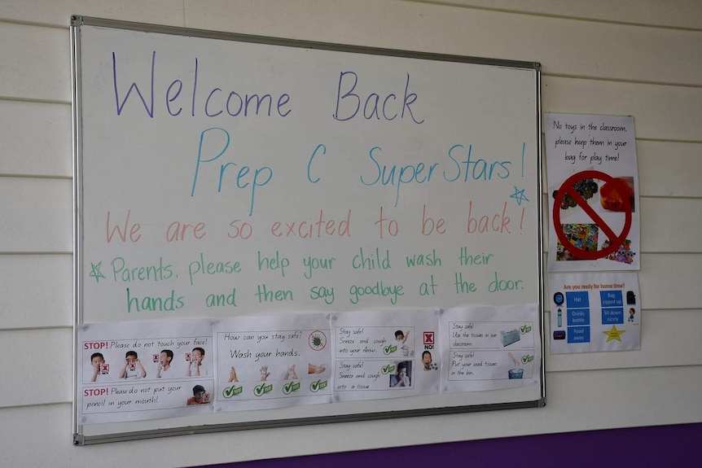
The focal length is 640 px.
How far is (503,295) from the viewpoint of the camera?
1.95 m

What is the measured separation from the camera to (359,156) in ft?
6.03

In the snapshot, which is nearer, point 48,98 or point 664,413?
point 48,98

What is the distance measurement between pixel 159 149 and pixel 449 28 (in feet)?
3.12

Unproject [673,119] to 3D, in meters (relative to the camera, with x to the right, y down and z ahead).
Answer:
(1.10, -0.39, 2.17)

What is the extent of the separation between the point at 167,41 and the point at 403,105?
69 cm

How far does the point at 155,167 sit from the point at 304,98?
0.45m

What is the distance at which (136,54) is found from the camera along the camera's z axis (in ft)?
5.45

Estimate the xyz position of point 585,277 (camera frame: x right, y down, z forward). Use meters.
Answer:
(0.75, 0.14, 2.04)

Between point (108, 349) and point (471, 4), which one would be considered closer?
point (108, 349)

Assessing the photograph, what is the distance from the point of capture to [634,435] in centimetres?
209

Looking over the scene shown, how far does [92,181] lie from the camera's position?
162 cm

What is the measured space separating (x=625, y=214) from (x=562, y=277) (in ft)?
1.01

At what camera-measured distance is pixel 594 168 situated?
6.77 feet

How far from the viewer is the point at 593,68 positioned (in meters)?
2.10

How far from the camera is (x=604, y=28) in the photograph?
212 cm

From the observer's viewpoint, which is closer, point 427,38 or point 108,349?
point 108,349

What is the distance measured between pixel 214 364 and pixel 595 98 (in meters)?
1.47

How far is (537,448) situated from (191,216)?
1274 millimetres

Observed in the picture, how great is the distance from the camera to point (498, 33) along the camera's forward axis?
201cm

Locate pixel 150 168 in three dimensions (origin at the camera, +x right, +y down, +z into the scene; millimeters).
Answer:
(-526, -173, 1664)
